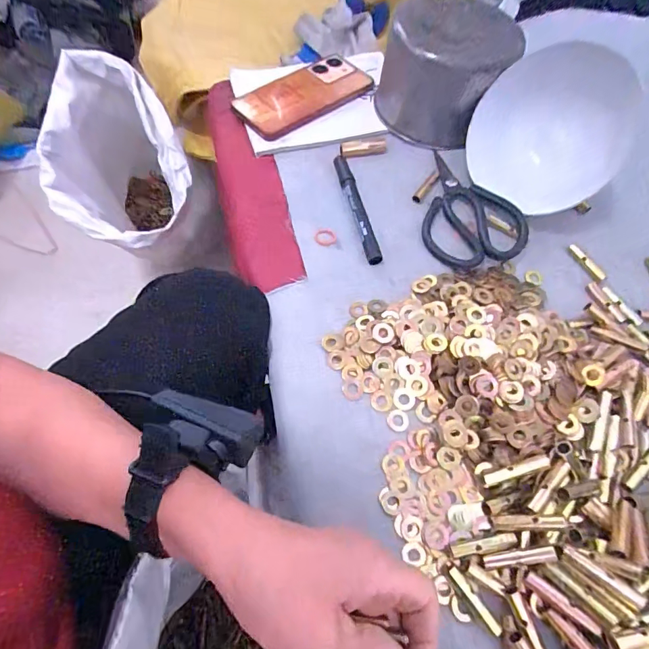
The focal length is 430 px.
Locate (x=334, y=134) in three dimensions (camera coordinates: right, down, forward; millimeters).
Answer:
(11, -207, 468)

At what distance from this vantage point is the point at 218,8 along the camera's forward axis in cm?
59.5

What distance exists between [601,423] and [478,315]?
4.47 inches

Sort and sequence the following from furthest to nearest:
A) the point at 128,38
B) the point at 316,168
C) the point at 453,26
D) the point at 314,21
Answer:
the point at 128,38
the point at 314,21
the point at 316,168
the point at 453,26

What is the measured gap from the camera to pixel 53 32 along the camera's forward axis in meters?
0.863

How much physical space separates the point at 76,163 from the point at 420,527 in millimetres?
681

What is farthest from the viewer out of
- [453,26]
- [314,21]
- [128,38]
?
[128,38]

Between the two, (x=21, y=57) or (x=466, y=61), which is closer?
(x=466, y=61)

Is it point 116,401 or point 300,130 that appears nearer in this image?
point 116,401

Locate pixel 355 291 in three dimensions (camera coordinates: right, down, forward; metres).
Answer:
(0.028, -0.030, 0.380)

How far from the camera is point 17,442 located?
248mm

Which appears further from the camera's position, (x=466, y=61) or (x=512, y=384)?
(x=466, y=61)

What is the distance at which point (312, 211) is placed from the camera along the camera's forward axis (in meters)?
0.431

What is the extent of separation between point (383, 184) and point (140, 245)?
0.352 m

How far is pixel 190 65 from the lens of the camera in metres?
0.700

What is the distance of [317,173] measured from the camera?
0.448m

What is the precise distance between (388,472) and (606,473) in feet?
0.504

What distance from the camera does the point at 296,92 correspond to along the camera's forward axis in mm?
472

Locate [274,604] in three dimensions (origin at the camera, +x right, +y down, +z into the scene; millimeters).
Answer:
(-24, 137, 210)

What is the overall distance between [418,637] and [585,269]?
0.331 metres

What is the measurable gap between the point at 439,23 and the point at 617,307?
0.287 metres

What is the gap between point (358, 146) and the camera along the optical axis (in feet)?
1.489

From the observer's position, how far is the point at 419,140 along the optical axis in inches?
18.07
